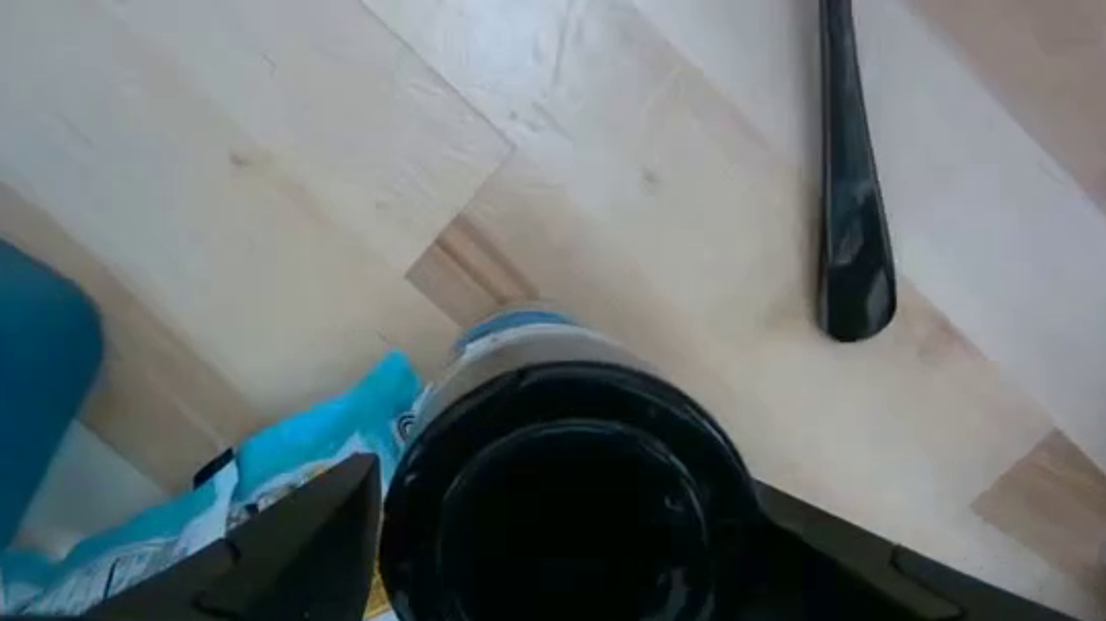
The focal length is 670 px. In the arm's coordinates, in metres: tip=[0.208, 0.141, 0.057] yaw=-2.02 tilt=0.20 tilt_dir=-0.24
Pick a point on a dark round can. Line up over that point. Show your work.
Dark round can: pixel (567, 537)
Going straight down, the gripper lands at: (539, 484)
Offset right in the picture: about 0.001 m
Offset up in the picture: about 0.005 m (as if seen from straight overhead; perspective puts the point's pixel below the landing spot)
Picture right, in the arm's axes = (cos(yaw), sin(yaw)) = (cos(-2.02), sin(-2.02)) = (-0.434, -0.901)
Picture up, in the arm's axes = (-sin(yaw), cos(yaw)) = (0.901, -0.434)
Move = offset right * picture right + offset up * picture up = 0.001 * (-0.434, -0.901) + 0.005 * (0.901, -0.434) = (0.004, -0.003) m
Target = tip + move = (0.208, 0.141) + (0.004, -0.003) = (0.212, 0.138) m
Length of the move = sqrt(0.004^2 + (-0.003)^2) = 0.005 m
Lined up already (within 0.02 m)? 0.005 < 0.02, so yes
